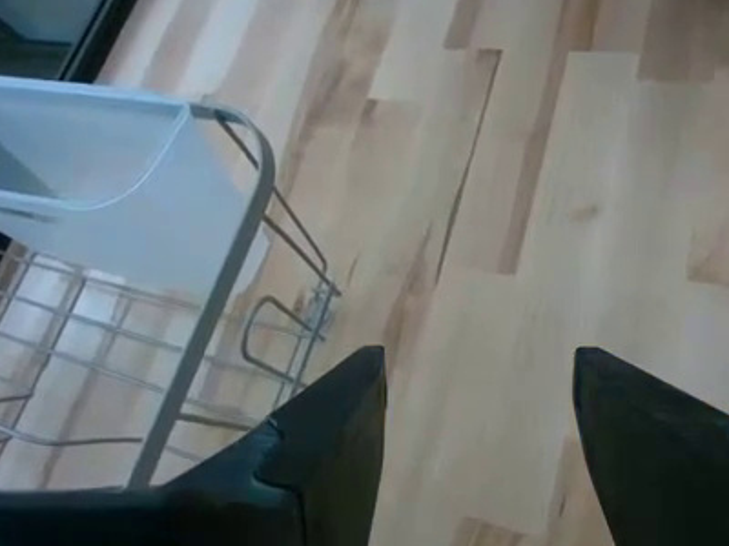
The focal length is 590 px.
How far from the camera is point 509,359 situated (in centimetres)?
30.8

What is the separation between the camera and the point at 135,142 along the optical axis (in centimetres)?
30.4

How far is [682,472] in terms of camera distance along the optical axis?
2.59 inches

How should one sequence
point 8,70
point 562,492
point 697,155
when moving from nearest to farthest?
point 562,492 < point 697,155 < point 8,70

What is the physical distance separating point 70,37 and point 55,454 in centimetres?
209.1

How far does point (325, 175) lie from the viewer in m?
0.401

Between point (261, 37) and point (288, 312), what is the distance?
243mm

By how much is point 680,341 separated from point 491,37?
236 millimetres

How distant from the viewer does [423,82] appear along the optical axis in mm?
399

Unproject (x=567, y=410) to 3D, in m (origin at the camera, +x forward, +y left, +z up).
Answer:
(0.287, -0.102, -0.069)

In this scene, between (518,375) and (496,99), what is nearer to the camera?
(518,375)

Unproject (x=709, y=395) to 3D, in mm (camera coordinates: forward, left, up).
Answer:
(264, -164, -59)

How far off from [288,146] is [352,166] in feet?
0.185

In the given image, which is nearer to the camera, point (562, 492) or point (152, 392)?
point (562, 492)

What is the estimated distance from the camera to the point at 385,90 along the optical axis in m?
0.409

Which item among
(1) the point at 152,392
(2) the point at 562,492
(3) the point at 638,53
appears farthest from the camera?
(1) the point at 152,392

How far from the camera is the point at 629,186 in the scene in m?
0.316

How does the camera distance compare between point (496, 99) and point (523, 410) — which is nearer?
point (523, 410)

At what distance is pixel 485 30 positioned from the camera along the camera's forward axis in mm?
394

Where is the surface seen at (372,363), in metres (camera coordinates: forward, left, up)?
(0.098, -0.002, -0.015)

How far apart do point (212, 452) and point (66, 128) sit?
19.5cm

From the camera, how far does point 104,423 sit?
0.395 m

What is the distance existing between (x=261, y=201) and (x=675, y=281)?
0.686ft
